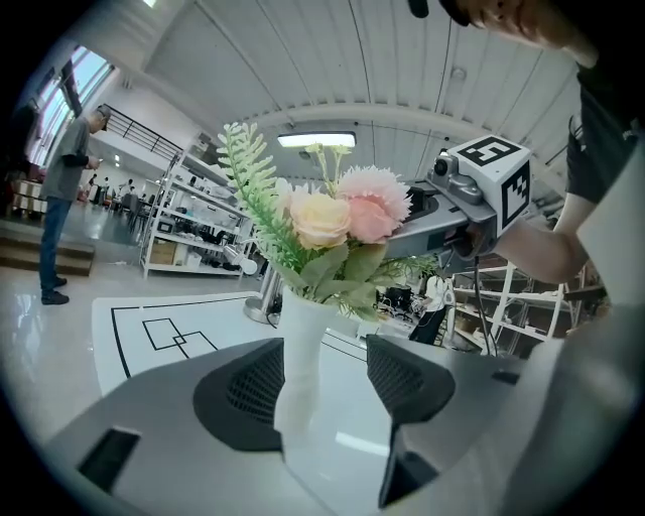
depth from camera for the surface at (284, 140) Answer: Around 186.6 cm.
How far away does the slim white vase at (303, 373) sit from the point where this was shot? Answer: Approximately 13.5 cm.
Distance, the slim white vase at (303, 373) to the surface at (284, 140)? Answer: Around 261.7 cm.
Now find how far the surface at (197, 336) is from the surface at (312, 332). Answer: About 30.5 cm.
Distance from the surface at (241, 280) to the surface at (293, 170)? Answer: Approximately 292.0 cm.
Tell me if the surface at (241, 280) is beyond 100 cm from the camera. Return a boolean. Answer: true
